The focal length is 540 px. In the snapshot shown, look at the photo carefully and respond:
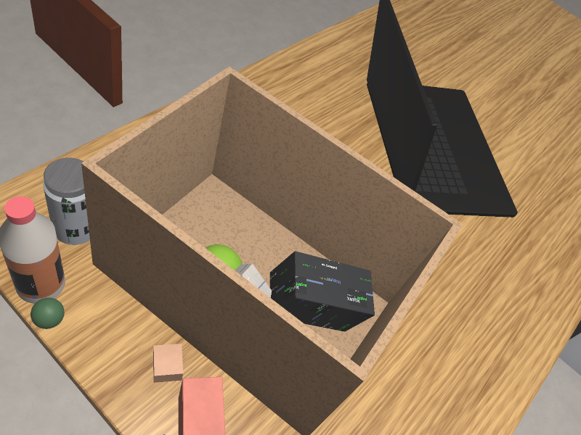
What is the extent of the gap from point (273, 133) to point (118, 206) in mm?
254

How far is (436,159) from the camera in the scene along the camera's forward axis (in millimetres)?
1049

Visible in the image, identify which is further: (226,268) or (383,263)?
(383,263)

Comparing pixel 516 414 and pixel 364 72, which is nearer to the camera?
pixel 516 414

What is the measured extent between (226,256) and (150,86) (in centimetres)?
165.7

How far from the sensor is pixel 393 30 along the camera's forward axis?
3.049ft

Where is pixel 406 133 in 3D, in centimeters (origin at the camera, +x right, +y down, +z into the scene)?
(19.6, -14.3, 90.8)

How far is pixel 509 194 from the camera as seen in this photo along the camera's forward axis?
1.041 m

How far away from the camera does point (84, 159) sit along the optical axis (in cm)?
87.0

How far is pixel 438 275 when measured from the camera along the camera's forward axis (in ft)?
2.954

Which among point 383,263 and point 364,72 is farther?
point 364,72

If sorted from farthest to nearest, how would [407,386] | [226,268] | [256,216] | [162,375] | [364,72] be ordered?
[364,72] → [256,216] → [407,386] → [162,375] → [226,268]

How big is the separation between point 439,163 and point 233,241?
1.492 ft

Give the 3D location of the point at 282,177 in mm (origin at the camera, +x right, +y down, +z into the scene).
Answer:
(-13, -60, 809)

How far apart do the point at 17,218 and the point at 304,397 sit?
37.8 centimetres

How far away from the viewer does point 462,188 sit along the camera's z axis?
3.344 feet

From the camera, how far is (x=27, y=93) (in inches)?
80.07

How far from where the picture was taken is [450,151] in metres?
1.072

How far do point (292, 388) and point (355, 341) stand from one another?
0.613 feet

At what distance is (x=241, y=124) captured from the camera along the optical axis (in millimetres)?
790

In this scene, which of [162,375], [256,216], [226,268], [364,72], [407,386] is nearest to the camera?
[226,268]

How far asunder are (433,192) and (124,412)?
0.642 meters

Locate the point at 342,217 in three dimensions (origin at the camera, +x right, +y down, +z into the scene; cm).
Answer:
(7.6, -0.1, 78.3)
